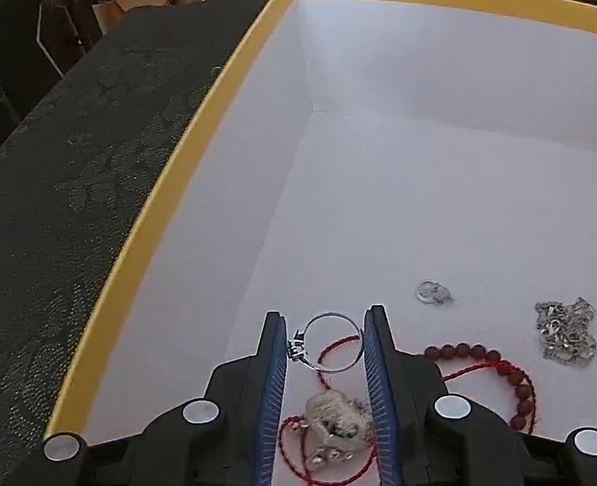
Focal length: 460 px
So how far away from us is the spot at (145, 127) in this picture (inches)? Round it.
Approximately 13 inches.
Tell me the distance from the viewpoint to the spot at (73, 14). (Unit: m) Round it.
Around 0.73 metres.
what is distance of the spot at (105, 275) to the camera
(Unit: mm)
256 millimetres or so.
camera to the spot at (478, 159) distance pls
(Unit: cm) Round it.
27 centimetres or so.
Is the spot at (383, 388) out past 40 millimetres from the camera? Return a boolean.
true
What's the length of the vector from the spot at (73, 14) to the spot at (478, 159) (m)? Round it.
~0.82 metres
